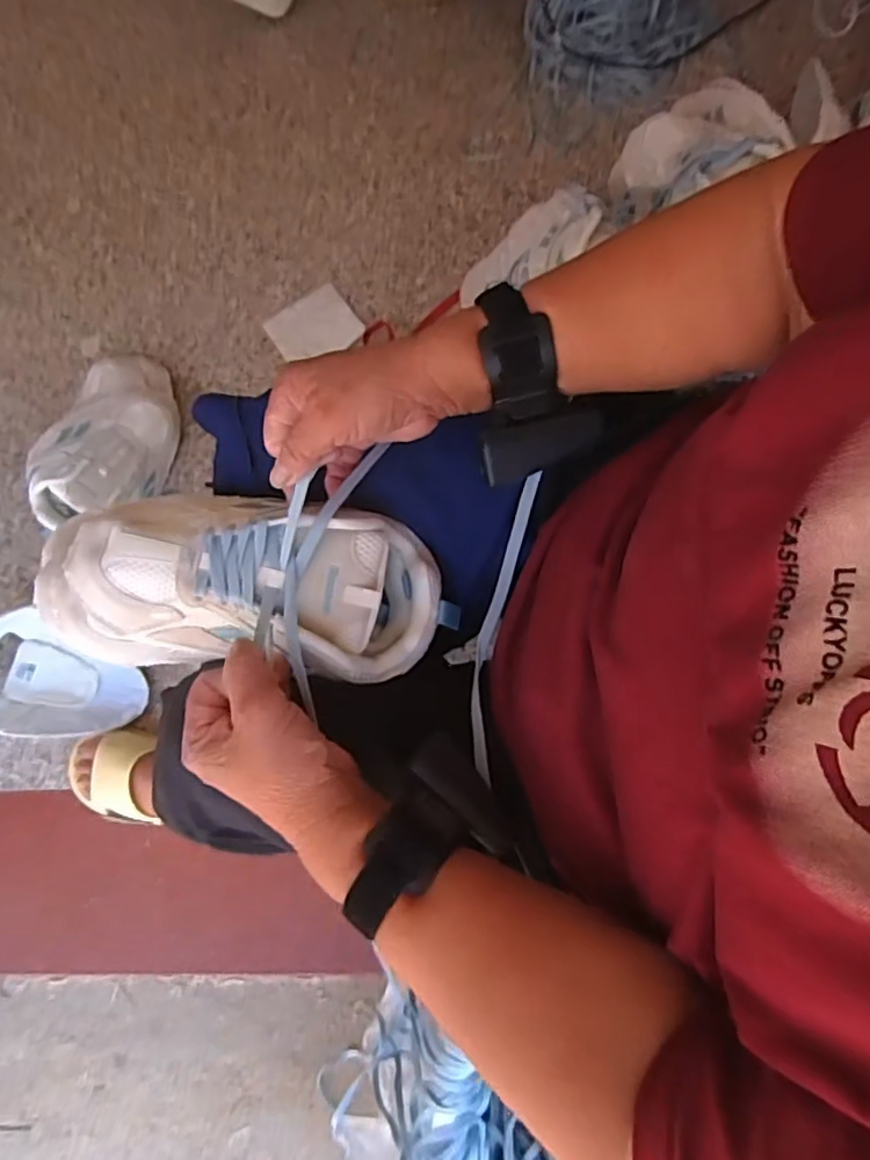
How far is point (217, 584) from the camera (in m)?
0.396
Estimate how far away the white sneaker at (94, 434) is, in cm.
87.3
